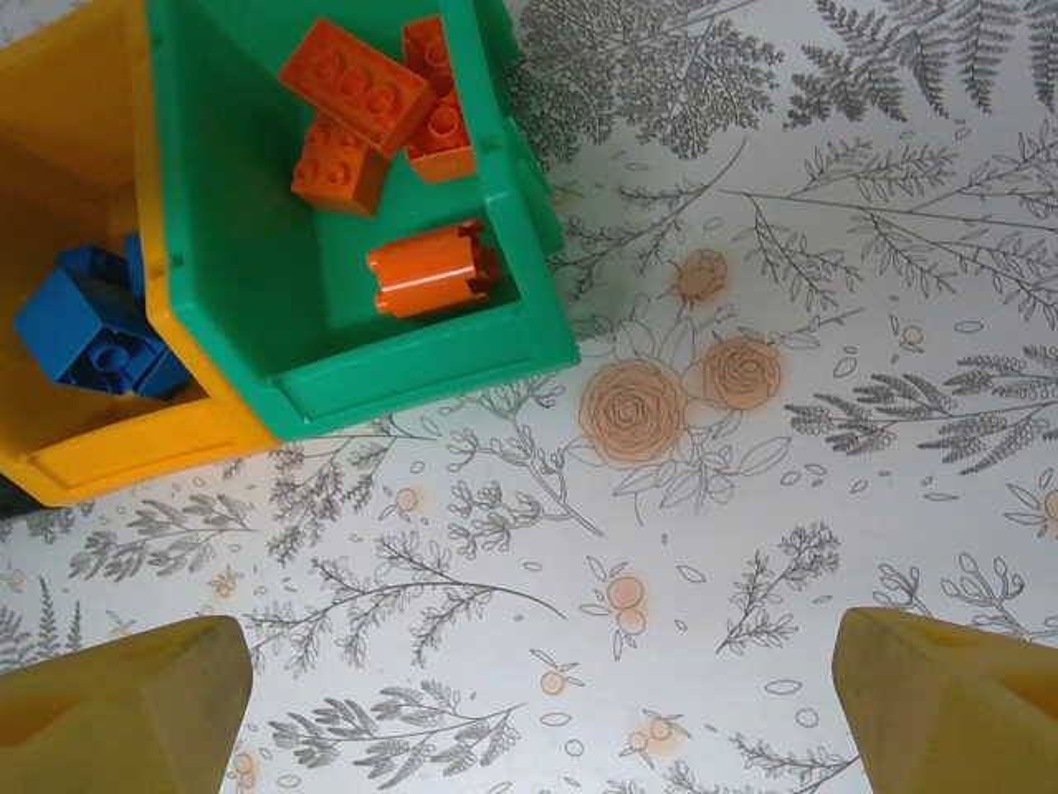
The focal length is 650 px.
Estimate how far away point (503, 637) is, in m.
0.241
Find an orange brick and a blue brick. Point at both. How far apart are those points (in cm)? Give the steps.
Orange brick: at (336, 73), depth ≈ 25.5 cm
Blue brick: at (90, 338), depth ≈ 24.5 cm
Difference in the image plane ≈ 14.0 cm
Depth difference = 25.5 - 24.5 = 1.0 cm
Distance = √(difference in the image plane² + depth difference²) = √(14.0² + 1.0²) = 14.0 cm
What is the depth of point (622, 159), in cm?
25.6
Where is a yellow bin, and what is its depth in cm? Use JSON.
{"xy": [78, 128], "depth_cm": 29.4}
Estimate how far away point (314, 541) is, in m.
0.271
